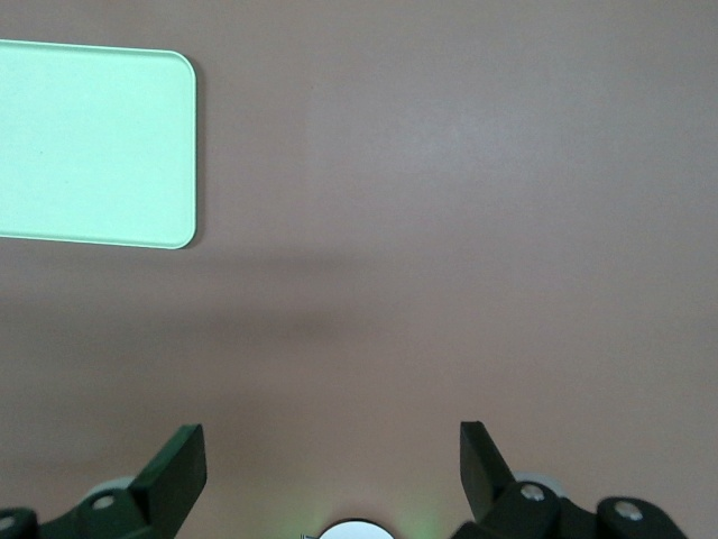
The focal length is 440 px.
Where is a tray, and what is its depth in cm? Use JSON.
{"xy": [98, 120], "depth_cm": 59.8}
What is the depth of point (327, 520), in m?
0.697
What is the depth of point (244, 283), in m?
0.632
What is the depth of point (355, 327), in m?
0.636
